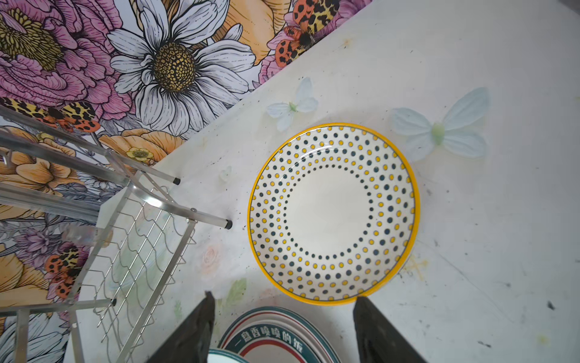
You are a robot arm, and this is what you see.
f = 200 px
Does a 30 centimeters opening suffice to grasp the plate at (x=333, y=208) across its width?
yes
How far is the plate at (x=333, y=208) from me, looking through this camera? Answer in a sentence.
The plate at (x=333, y=208) has a depth from the camera of 0.273 meters.
